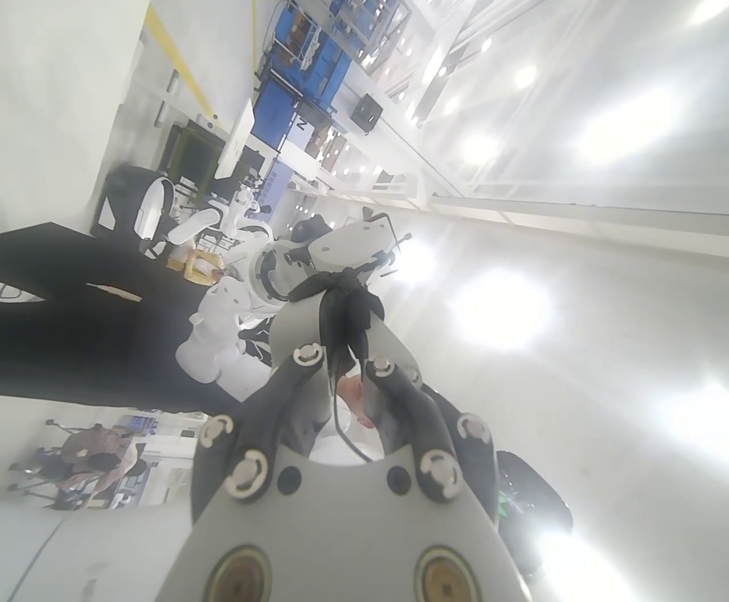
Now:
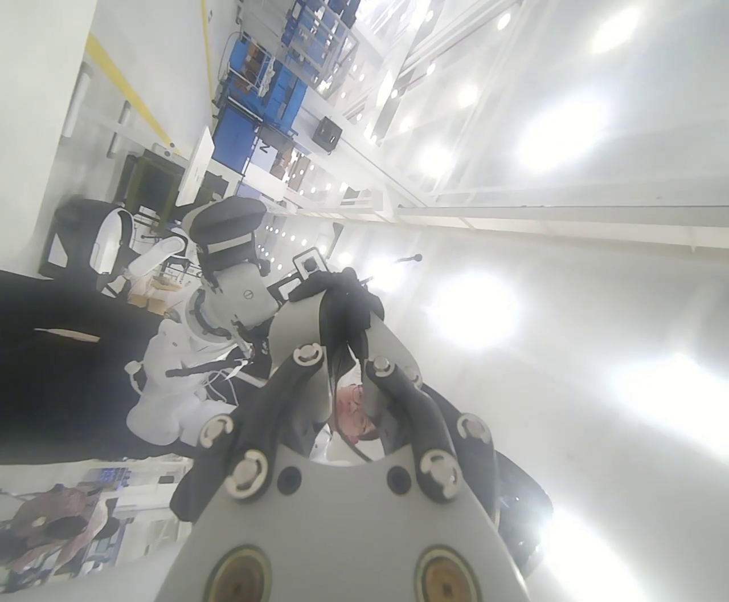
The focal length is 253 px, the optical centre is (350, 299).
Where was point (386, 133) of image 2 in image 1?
[429, 115]
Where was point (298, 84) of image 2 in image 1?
[342, 57]
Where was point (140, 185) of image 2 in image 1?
[182, 156]
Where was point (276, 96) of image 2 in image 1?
[318, 69]
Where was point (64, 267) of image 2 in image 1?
[111, 229]
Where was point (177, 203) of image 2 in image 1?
[216, 175]
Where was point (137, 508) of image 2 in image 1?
[161, 455]
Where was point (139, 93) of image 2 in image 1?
[187, 63]
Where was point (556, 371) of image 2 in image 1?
[582, 383]
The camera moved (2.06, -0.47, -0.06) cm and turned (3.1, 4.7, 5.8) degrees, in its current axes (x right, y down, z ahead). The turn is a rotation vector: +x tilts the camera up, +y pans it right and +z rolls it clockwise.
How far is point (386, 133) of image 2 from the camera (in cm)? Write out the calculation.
In image 1: (429, 115)
Lens distortion: small
With the camera's turn undone = (429, 115) rotated by (-3.1, -4.7, -5.8) degrees = (387, 133)
Shift in x = 387 - 386 = 1 px, too small to triangulate
Estimated depth ≈ 638.9 cm
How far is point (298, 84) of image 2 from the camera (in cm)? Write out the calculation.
In image 1: (342, 57)
Lens distortion: small
With the camera's turn undone = (342, 57) rotated by (-3.1, -4.7, -5.8) degrees = (299, 83)
Shift in x = 299 - 298 = 1 px, too small to triangulate
Estimated depth ≈ 461.2 cm
